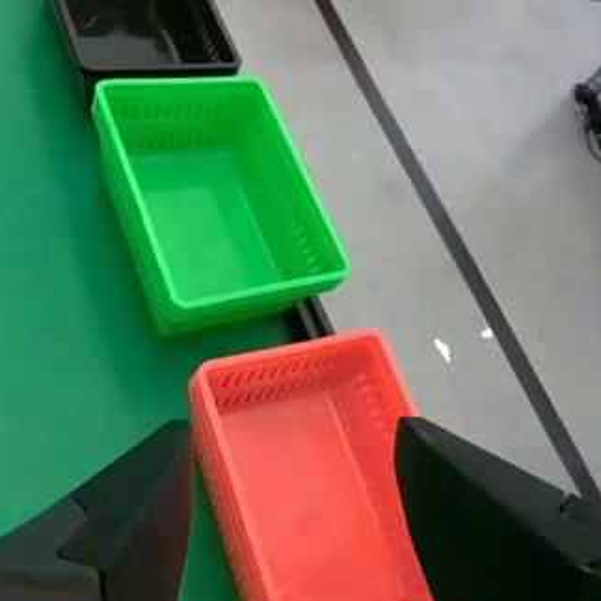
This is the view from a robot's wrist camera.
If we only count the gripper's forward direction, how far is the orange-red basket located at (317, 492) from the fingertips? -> 19.7 centimeters
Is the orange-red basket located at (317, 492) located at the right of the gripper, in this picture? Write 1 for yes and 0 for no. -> 1
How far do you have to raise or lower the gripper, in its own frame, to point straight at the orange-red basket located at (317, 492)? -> down: 14.7 centimeters
